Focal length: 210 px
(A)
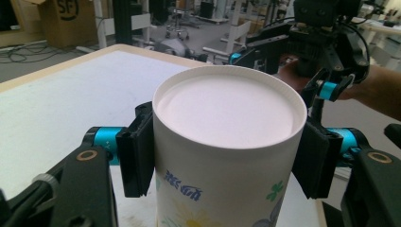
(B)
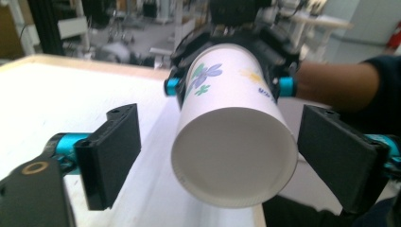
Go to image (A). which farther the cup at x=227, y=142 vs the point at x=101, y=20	The point at x=101, y=20
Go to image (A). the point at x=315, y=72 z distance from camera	0.25 metres
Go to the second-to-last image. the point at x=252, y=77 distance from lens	0.10 metres
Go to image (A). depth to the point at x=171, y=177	0.08 metres
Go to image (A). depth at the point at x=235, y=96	0.09 metres
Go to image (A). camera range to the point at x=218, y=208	0.08 metres
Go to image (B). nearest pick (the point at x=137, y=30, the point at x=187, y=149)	The point at x=187, y=149
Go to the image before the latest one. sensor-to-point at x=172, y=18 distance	4.23 metres
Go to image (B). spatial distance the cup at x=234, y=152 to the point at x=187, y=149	0.02 metres
